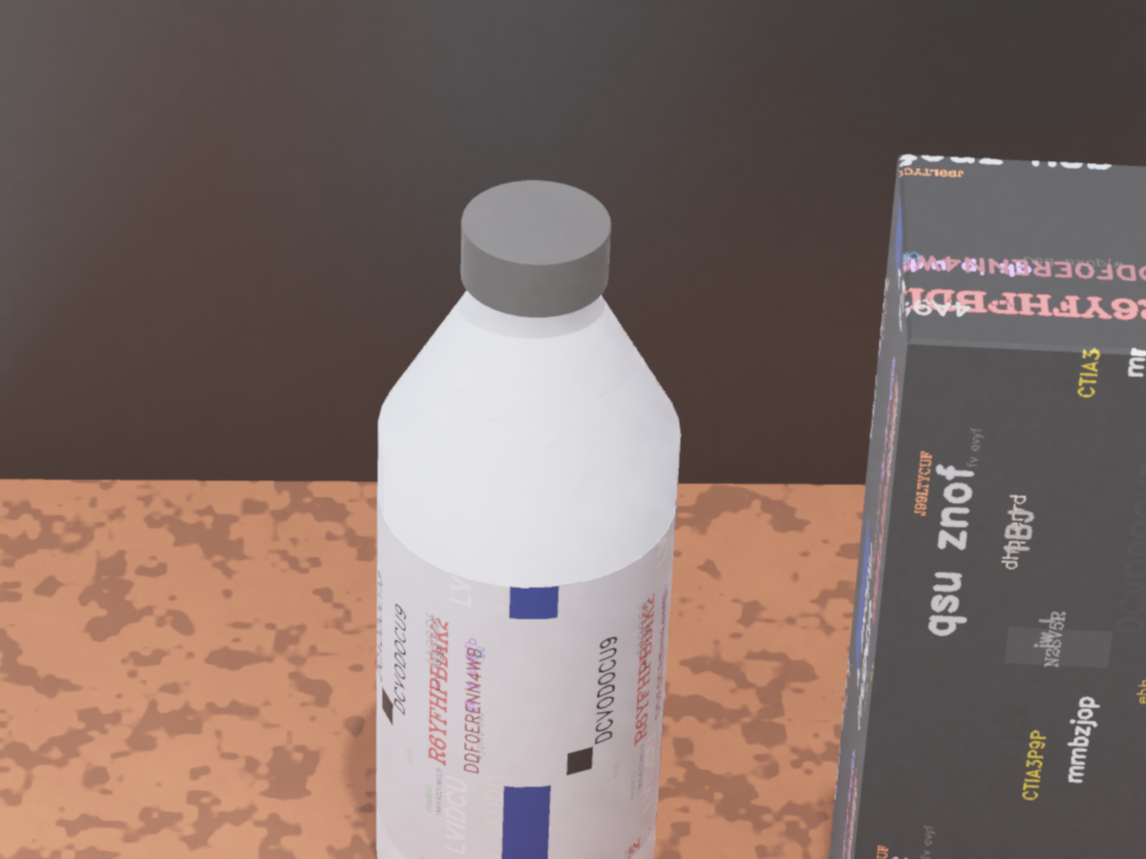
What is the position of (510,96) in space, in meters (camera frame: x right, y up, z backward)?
(-0.015, 0.079, -0.942)

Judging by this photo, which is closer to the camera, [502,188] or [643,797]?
[502,188]

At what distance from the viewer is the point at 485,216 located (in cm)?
80.4

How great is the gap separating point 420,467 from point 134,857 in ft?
0.46

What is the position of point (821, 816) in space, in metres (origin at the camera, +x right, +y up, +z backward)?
(0.057, -0.089, -0.918)

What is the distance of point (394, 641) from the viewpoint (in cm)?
84.9

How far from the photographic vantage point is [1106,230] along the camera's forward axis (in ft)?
2.44

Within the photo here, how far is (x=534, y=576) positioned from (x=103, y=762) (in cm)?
15.4

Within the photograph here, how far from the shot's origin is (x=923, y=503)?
738 millimetres

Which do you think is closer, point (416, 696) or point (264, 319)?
point (416, 696)

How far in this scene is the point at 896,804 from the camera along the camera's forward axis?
783 millimetres

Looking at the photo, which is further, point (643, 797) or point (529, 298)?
point (643, 797)

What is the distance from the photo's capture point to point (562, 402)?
0.81 m

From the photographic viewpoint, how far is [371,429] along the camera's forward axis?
1.00 m

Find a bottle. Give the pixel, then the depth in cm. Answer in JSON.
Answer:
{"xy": [524, 555], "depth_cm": 81.5}

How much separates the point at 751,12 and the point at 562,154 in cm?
5.9

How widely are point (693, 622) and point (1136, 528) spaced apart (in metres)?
0.25

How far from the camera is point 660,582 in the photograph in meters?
0.84
